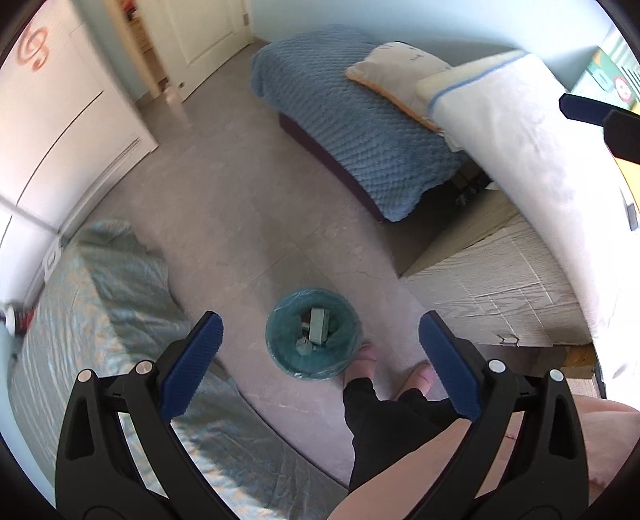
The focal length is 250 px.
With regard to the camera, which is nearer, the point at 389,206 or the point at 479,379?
the point at 479,379

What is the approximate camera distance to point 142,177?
0.98 metres

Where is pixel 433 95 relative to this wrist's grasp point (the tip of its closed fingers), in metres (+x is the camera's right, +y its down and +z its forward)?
(0.120, -0.206, 0.070)

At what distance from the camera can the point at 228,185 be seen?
0.98 meters

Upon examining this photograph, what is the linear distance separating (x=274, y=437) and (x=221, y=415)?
0.776 feet

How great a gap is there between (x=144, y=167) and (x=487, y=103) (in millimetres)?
1424

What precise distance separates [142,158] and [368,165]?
1.21 metres

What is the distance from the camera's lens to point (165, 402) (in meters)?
0.06

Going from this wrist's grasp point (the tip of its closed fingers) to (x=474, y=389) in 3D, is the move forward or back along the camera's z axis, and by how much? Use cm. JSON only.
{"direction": "back", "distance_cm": 7.1}

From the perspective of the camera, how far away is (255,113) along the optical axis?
3.613 ft

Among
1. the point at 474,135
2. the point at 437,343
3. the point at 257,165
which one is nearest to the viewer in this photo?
the point at 437,343

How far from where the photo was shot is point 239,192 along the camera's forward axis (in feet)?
3.21

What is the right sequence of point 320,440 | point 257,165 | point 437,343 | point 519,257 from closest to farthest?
point 437,343, point 519,257, point 320,440, point 257,165

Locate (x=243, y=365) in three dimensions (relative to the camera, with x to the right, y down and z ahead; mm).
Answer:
(-287, 401, 804)

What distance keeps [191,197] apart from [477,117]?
107.6 cm

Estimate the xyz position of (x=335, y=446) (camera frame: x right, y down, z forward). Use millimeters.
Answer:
(55, 745, 748)

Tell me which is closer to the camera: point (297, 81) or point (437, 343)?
point (437, 343)

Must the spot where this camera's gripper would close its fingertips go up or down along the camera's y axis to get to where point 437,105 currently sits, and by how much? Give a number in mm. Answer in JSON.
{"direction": "up", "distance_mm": 190}

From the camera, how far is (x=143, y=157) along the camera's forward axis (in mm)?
1013

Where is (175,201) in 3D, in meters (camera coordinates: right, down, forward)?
(-0.663, -0.246, 0.951)

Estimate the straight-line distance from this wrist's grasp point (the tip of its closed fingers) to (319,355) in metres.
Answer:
0.64

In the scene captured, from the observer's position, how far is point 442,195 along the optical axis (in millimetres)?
1013

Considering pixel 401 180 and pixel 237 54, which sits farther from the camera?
pixel 237 54

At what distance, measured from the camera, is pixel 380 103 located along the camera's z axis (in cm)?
55.6

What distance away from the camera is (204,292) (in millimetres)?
862

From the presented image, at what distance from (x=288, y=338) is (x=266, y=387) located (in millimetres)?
230

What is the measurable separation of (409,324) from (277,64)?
1056 millimetres
